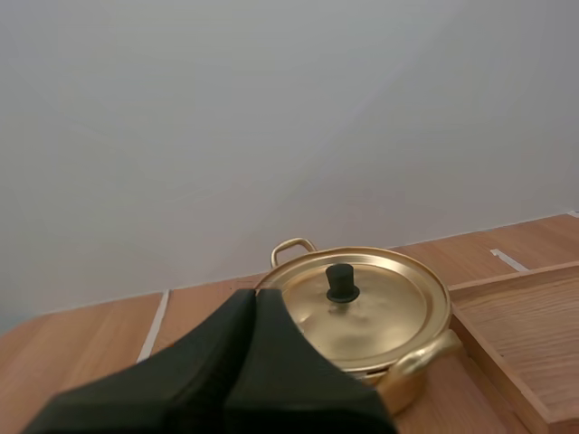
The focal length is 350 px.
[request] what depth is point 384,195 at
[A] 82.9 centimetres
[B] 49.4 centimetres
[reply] B
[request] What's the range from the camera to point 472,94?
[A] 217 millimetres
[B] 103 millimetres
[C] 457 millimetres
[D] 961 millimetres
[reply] C
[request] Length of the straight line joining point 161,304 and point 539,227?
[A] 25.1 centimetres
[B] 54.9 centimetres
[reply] B
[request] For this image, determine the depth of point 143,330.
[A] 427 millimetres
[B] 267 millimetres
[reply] A
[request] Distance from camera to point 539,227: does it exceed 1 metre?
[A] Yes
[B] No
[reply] B
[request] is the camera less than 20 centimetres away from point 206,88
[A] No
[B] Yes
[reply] A
